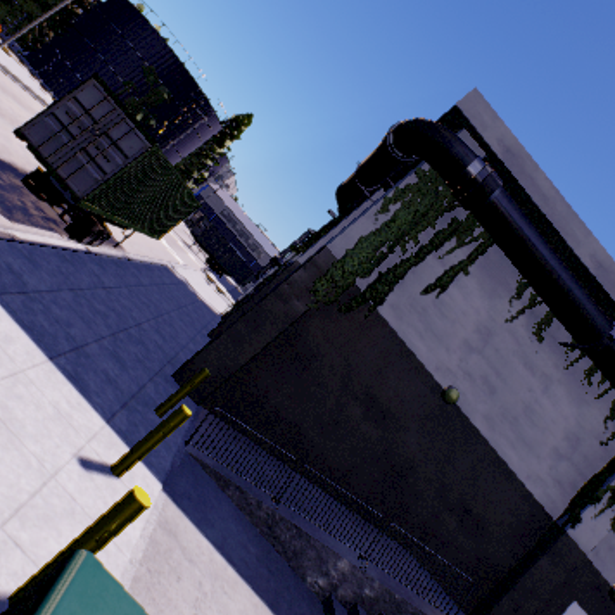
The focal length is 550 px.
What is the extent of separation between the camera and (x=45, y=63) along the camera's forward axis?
5704 centimetres

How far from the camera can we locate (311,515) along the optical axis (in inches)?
458

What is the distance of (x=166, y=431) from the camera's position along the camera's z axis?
7769 mm

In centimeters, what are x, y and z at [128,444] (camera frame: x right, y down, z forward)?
(-263, 200, 884)

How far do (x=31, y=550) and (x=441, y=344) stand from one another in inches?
452

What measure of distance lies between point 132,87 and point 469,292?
174 feet

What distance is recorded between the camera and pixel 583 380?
15.5 m

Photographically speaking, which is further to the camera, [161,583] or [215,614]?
[215,614]

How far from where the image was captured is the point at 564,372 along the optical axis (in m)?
15.4

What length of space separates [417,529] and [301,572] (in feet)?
16.2

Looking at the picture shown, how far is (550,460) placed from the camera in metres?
15.5

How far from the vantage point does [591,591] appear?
15481mm

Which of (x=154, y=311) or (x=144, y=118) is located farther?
(x=144, y=118)

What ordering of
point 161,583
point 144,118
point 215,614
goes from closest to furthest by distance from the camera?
1. point 161,583
2. point 215,614
3. point 144,118

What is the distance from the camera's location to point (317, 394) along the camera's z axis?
14.8 meters

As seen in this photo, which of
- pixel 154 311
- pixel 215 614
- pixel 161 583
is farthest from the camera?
pixel 154 311

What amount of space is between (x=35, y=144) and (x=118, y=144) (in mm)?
1870

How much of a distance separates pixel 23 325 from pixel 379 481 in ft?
32.3

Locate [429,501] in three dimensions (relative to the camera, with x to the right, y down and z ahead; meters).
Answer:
(3.34, 5.11, 15.23)

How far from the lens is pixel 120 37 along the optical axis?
186ft

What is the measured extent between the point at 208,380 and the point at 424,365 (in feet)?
18.6

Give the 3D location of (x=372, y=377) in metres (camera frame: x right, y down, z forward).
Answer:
(1.80, 1.79, 14.91)
